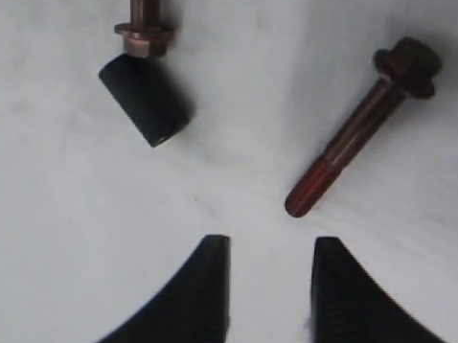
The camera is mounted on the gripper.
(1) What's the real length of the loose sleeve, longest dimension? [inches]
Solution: around 1.3 inches
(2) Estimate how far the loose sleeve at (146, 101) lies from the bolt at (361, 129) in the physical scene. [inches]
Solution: around 3.0 inches
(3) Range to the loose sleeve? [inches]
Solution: around 6.6 inches
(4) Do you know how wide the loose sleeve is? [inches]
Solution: around 0.8 inches
